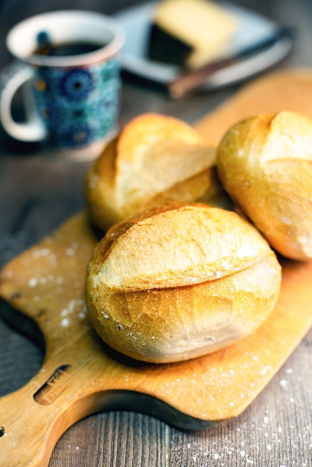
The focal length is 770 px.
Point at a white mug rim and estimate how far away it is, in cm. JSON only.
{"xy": [71, 58], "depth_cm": 54.3}
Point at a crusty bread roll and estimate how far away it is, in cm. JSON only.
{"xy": [180, 282], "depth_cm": 40.0}
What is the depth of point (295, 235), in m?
0.42
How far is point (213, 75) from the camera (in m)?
0.63
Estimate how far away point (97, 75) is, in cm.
53.4
